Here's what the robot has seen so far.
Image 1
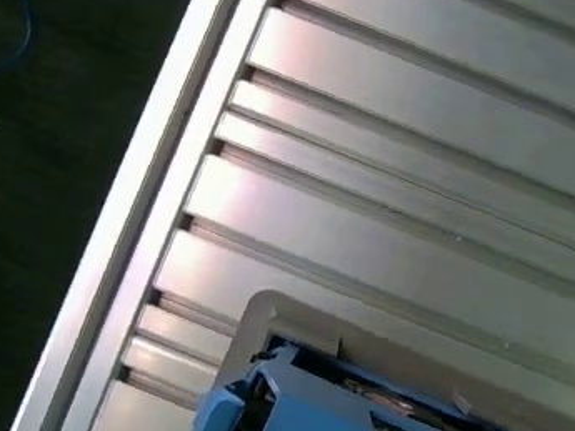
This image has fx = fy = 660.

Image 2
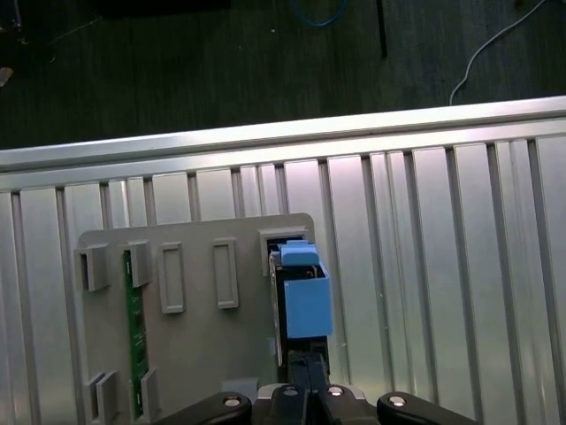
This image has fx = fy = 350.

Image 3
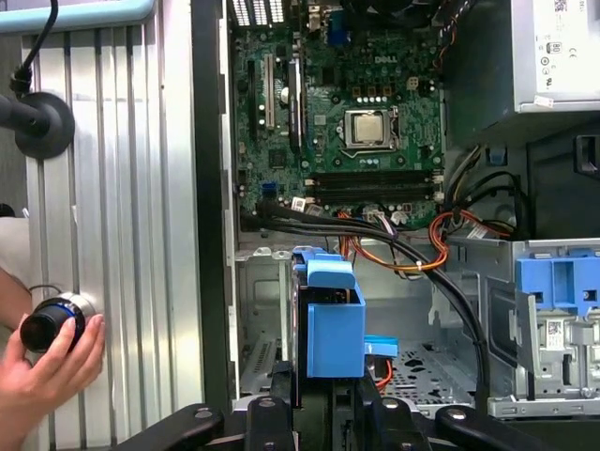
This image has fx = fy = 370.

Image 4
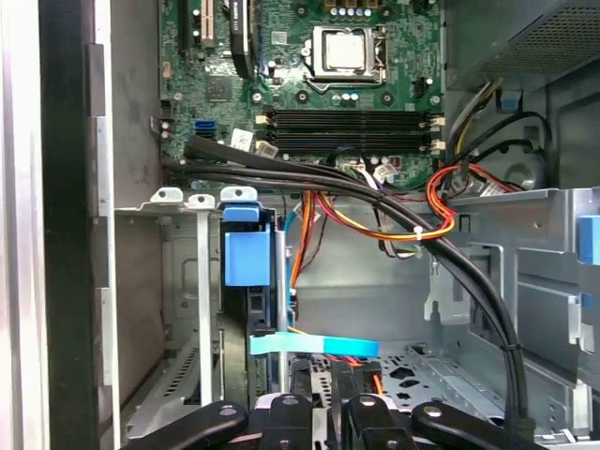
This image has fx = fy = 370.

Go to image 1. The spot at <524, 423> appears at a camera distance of 301 mm.
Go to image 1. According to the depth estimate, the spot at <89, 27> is 1200 mm from the camera.
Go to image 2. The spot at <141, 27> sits 1114 mm from the camera.
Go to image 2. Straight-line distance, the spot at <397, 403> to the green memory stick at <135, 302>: 243 mm.
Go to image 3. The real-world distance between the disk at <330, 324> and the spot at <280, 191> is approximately 330 mm.
